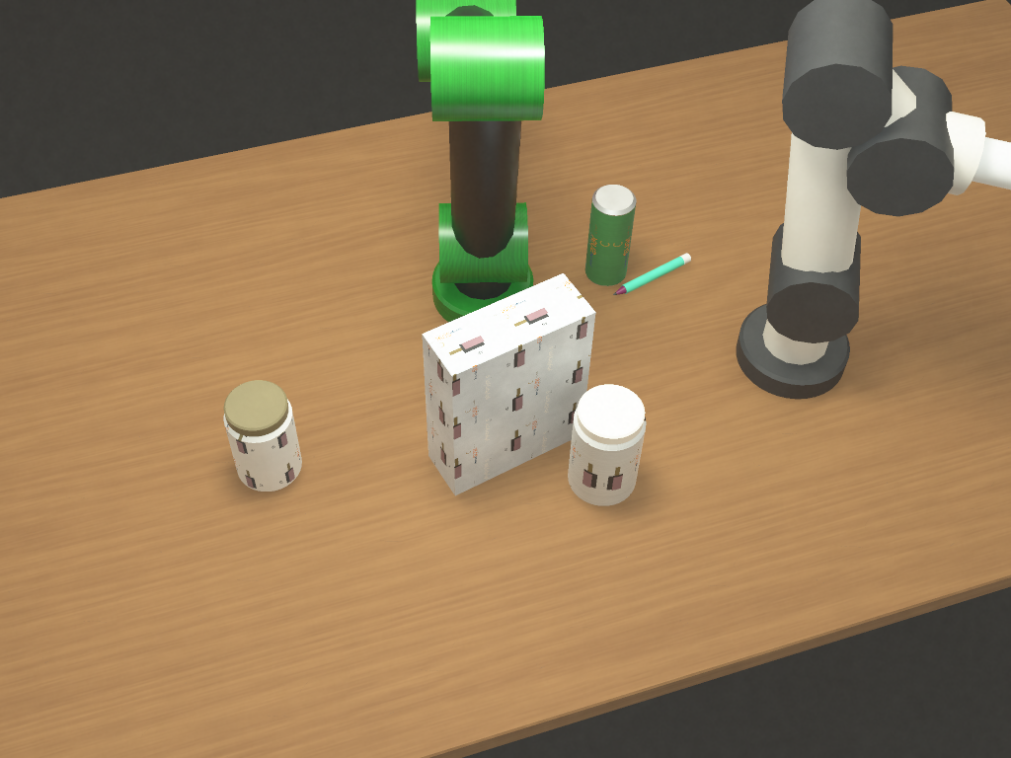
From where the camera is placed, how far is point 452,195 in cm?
139.7

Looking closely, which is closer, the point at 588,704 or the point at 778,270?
the point at 588,704

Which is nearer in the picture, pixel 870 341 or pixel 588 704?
pixel 588 704

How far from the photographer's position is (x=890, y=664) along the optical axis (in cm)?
223.3

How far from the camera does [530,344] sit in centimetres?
127.4

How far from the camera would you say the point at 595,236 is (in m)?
1.545

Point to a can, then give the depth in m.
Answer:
(609, 235), 1.532 m

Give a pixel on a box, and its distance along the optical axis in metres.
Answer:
[505,381], 1.298 metres

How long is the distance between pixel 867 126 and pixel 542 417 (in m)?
0.457

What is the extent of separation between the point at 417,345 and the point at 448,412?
0.260 meters

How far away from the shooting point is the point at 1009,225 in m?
1.690

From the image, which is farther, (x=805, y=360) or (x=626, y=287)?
(x=626, y=287)

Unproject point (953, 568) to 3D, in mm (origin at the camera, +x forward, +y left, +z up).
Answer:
(1368, -484, -205)

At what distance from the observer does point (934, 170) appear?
47.49 inches

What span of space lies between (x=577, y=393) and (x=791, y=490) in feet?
0.883

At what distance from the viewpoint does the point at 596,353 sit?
1.542 meters

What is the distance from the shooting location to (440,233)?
57.96 inches

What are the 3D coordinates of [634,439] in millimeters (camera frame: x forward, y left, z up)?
(1322, -135, -63)

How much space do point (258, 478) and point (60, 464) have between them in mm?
237
